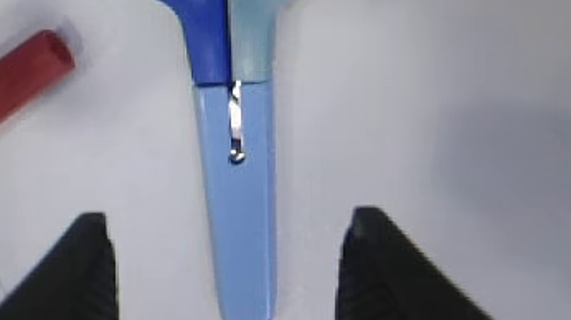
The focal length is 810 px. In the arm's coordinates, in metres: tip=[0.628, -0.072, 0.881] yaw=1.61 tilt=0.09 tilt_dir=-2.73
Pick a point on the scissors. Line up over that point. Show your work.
Scissors: pixel (225, 7)
Spot straight below the gripper: (227, 65)
Error right in the image ≈ 0.000 m
Error up in the image ≈ 0.013 m
Image right, in the arm's axes = (cos(yaw), sin(yaw)) = (cos(1.61), sin(1.61)) = (-0.039, 0.999)
Image up, in the arm's axes = (-sin(yaw), cos(yaw)) = (-0.999, -0.039)
Move = error right × image right + error up × image up = 0.000 × (-0.039, 0.999) + 0.013 × (-0.999, -0.039) = (-0.013, -0.001) m
Target = tip + move = (0.628, -0.072) + (-0.013, -0.001) = (0.615, -0.073) m
Distance to move = √((-0.013)² + (-0.001)²) = 0.013 m
Lined up before the move (within 0.02 m)? 0.013 < 0.02, so yes
